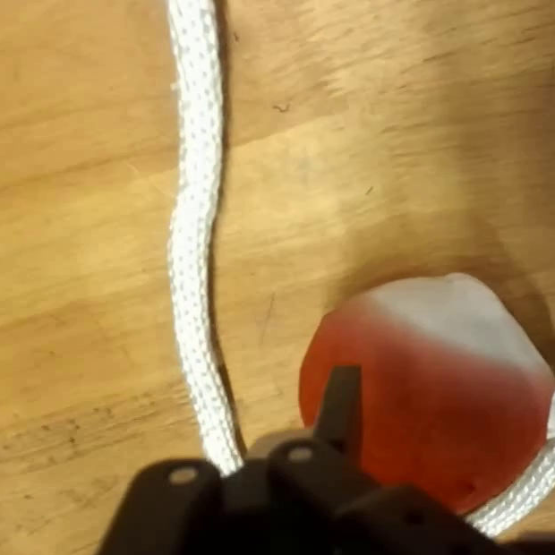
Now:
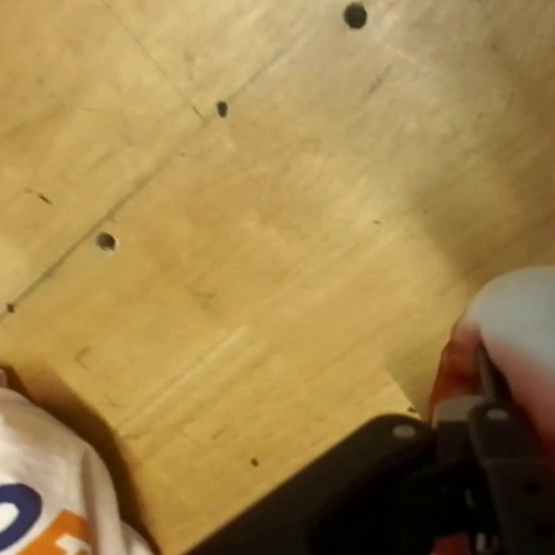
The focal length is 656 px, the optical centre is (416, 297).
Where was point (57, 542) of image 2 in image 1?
out of view
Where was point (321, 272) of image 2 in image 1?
out of view
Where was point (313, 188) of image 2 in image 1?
out of view
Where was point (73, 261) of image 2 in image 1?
out of view
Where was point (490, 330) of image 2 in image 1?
moved
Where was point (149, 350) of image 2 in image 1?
out of view
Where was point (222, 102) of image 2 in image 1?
out of view
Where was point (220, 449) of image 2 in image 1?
out of view
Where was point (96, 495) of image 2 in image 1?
out of view
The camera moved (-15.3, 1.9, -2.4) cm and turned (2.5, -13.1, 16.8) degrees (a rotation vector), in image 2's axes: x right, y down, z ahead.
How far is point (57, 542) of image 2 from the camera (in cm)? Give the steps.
Match in image 1: out of view, so can't triangulate
Depth ≈ 32.5 cm
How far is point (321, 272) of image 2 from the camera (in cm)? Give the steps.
Match in image 1: out of view, so can't triangulate
Depth ≈ 30.9 cm
